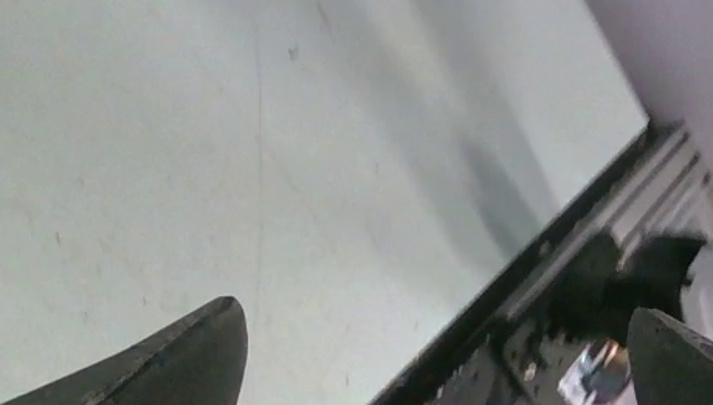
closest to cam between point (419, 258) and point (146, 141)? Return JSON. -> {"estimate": "point (146, 141)"}
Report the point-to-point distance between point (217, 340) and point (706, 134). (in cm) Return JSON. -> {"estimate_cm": 77.2}
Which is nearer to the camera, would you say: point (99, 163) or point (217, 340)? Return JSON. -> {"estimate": "point (217, 340)"}
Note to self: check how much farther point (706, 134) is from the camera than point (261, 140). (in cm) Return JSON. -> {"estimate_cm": 25.2}
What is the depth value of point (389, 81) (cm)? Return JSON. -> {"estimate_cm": 57.3}
